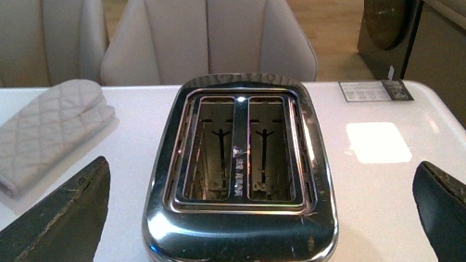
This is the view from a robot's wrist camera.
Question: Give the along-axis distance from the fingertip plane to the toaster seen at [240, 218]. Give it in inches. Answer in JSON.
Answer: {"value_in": 4.6}

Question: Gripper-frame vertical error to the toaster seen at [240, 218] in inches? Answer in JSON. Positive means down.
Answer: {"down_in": 6.1}

